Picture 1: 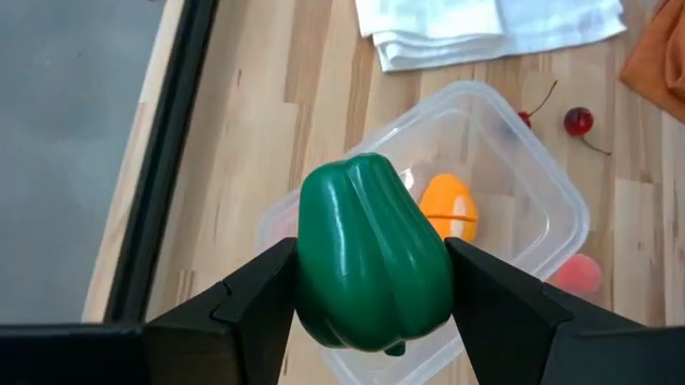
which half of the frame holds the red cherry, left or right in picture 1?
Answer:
right
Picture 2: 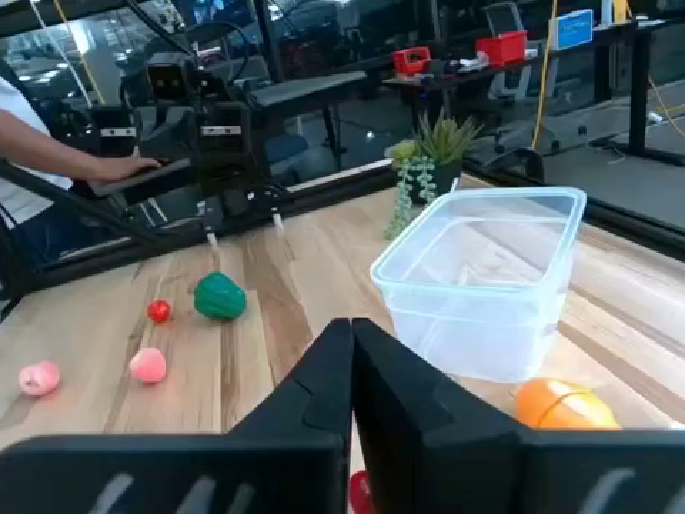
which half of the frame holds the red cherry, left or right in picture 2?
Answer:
left
